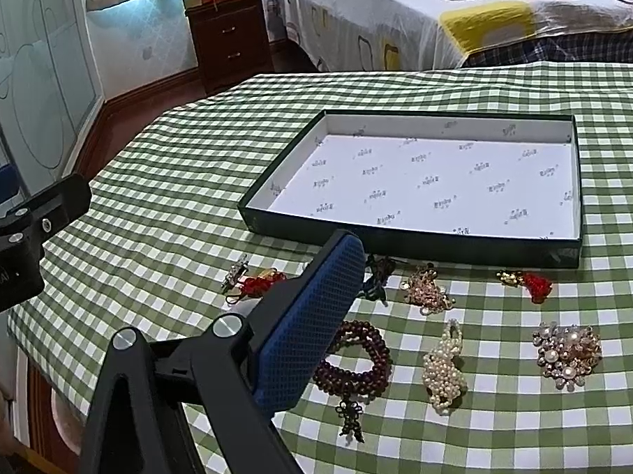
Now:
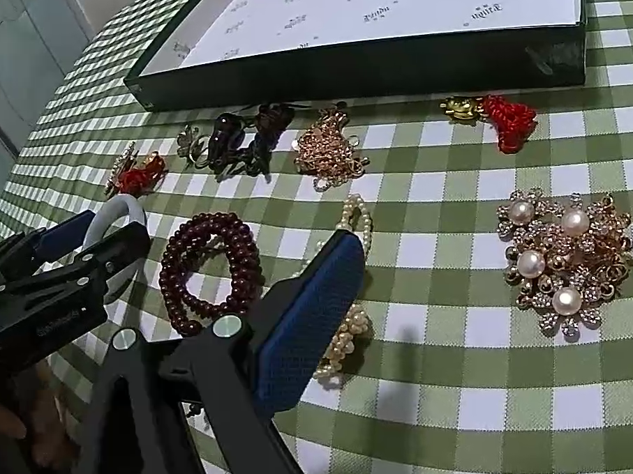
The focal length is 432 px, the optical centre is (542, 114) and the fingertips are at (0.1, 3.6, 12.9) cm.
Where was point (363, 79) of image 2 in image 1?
[442, 252]
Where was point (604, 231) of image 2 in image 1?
[587, 342]
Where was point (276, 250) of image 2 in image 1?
[399, 345]
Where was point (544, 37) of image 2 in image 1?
[558, 245]
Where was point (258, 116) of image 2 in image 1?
[371, 263]
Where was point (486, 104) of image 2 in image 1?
[524, 277]
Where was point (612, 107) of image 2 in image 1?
[593, 282]
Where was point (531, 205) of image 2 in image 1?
[551, 329]
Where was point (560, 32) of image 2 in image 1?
[568, 243]
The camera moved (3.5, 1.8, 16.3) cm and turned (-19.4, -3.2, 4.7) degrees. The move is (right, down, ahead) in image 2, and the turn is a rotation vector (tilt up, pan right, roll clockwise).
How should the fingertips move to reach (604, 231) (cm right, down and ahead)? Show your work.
Same point in image 1: (587, 342)
Lens distortion: too large to triangulate
Estimated depth ≈ 13.6 cm
Right of the camera = (x - centre x) * depth / focal length = (604 - 542) * 13.6 / 432 = 2.0 cm
Down from the camera = (y - centre y) * depth / focal length = (231 - 114) * 13.6 / 432 = 3.7 cm
From the fingertips = (right, down, depth) - fingertips = (2.0, 3.7, 13.6) - (0.1, 3.6, 12.9) = (1.9, 0.1, 0.7) cm
Between the fingers? maybe
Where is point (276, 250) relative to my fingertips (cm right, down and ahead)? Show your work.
Same point in image 1: (399, 345)
Lens distortion: too large to triangulate
Estimated depth ≈ 15.0 cm
Right of the camera ≈ -11.2 cm
Down from the camera ≈ 5.8 cm
From the fingertips = (right, down, depth) - fingertips = (-11.2, 5.8, 15.0) - (0.1, 3.6, 12.9) = (-11.3, 2.2, 2.1) cm
Between the fingers? no
